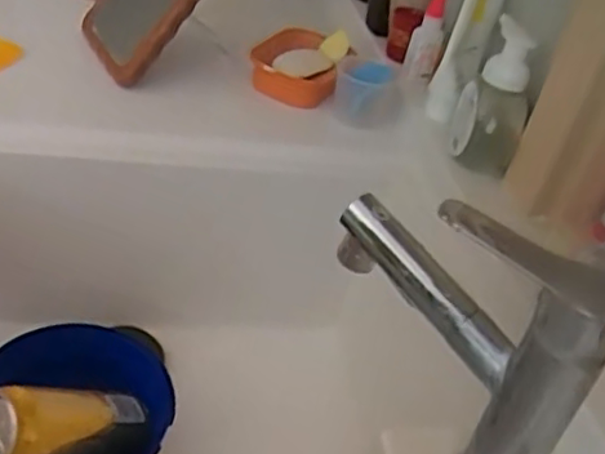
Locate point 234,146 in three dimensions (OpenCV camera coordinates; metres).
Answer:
(-0.072, -0.085, 0.780)

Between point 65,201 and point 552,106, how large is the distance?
1.585ft

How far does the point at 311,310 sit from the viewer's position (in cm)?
80.5

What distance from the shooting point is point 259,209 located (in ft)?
2.494

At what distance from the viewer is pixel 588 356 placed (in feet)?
1.307

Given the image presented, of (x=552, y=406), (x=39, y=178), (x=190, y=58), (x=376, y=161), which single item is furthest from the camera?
(x=190, y=58)

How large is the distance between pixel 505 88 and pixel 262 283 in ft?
1.045

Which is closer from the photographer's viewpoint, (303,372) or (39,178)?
(39,178)

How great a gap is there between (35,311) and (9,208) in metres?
0.122

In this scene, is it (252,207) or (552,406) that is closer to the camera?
(552,406)

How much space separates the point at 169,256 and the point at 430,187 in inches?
11.11

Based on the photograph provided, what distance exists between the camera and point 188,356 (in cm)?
81.4

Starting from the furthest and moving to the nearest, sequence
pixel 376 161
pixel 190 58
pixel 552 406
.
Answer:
pixel 190 58 > pixel 376 161 > pixel 552 406

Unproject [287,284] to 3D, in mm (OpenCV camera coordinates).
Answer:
(-17, 61, 800)

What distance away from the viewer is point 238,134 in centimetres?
80.8

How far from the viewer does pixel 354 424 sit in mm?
773

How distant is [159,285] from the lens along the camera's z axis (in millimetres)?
802

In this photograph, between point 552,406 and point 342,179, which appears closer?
point 552,406

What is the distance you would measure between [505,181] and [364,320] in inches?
8.20

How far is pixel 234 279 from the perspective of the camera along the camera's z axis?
801 mm

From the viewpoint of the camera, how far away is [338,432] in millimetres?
776

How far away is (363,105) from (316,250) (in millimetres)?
172

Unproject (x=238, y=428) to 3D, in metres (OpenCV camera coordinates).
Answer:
(-0.069, 0.213, 0.801)
